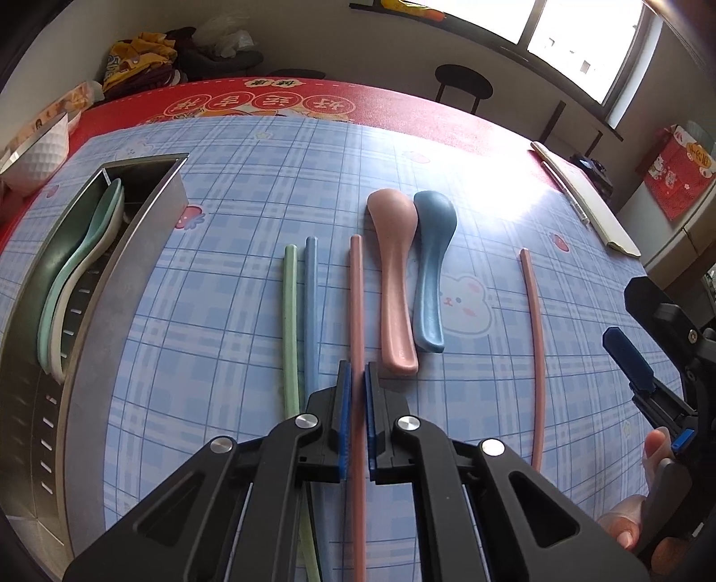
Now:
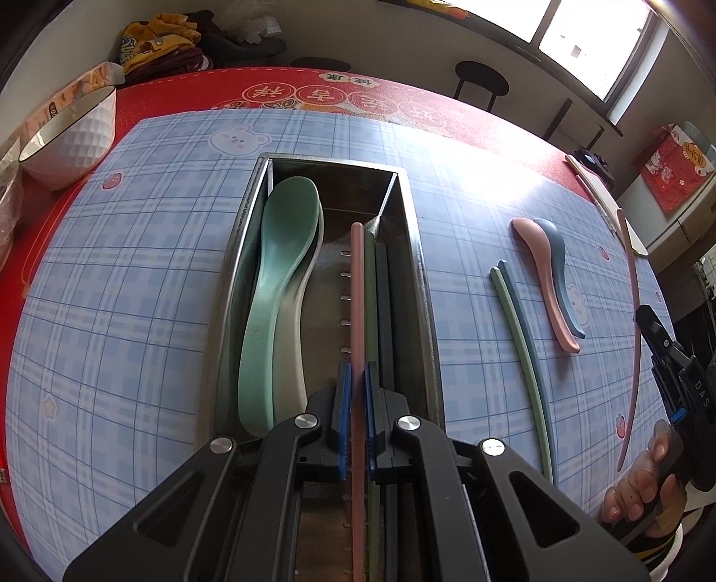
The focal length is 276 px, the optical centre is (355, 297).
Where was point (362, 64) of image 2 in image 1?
[338, 72]
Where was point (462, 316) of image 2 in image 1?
[218, 301]
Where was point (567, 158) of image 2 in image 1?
[534, 146]
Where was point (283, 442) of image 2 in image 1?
on the gripper
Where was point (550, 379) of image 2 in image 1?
hidden
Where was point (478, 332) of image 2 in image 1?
[231, 322]
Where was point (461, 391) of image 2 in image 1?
[182, 383]
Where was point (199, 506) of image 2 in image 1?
on the gripper
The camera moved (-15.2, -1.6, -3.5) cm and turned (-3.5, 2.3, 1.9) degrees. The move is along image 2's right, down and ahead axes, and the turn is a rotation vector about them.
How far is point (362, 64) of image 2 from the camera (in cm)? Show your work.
In image 1: (338, 72)
Lens distortion: too large to triangulate
Depth by eye ≈ 81.5 cm
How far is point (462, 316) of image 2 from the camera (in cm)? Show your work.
In image 1: (218, 301)
Lens distortion: too large to triangulate
Depth by eye ≈ 17.1 cm
